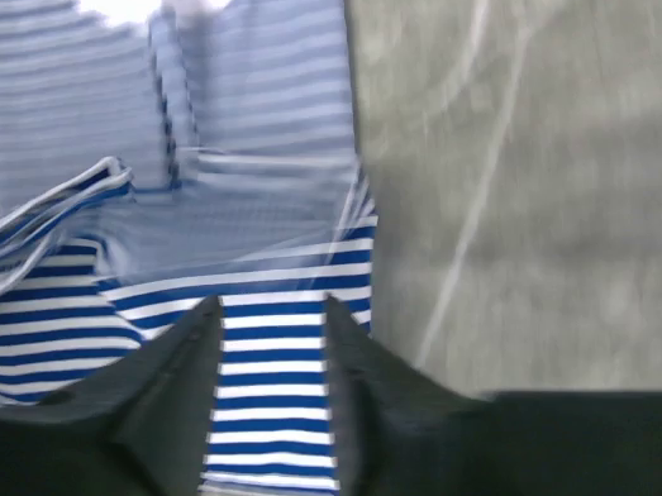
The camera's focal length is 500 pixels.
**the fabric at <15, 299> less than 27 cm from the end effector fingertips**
yes

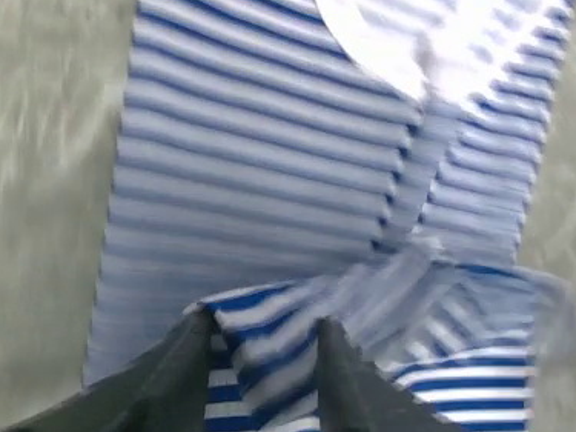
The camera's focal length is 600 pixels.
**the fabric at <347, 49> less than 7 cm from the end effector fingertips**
no

